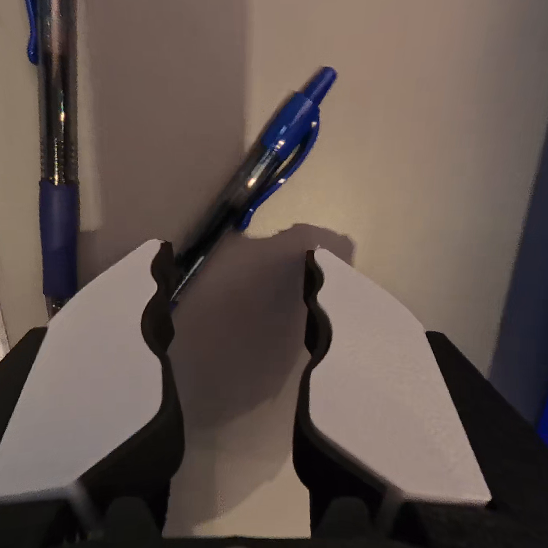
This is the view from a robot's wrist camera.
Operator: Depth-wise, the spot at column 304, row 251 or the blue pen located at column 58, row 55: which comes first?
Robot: The blue pen located at column 58, row 55
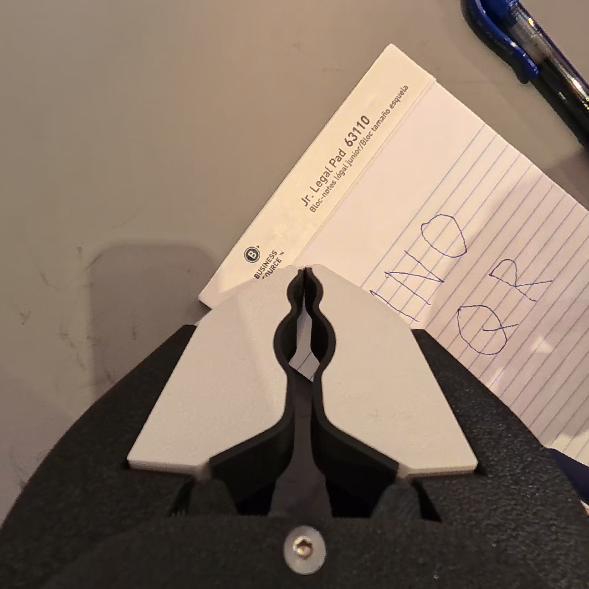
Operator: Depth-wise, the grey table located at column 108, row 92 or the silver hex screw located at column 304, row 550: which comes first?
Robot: The silver hex screw
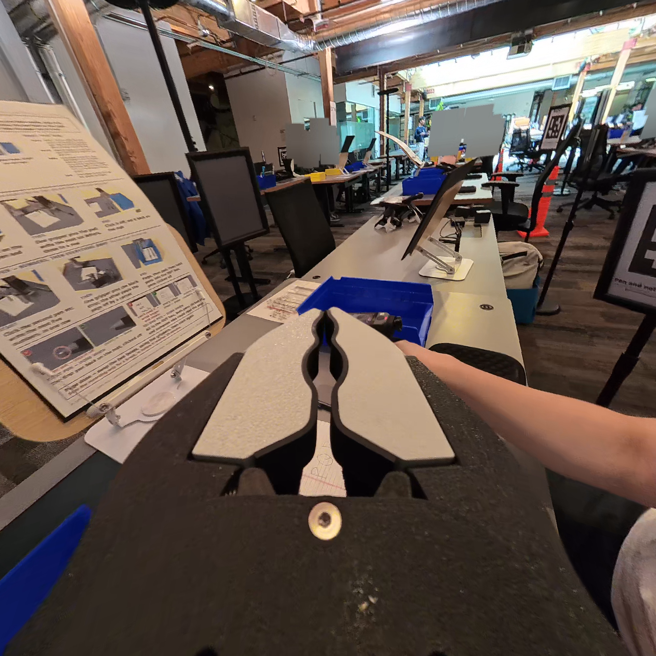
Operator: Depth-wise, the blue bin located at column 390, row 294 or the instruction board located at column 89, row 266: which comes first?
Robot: The instruction board
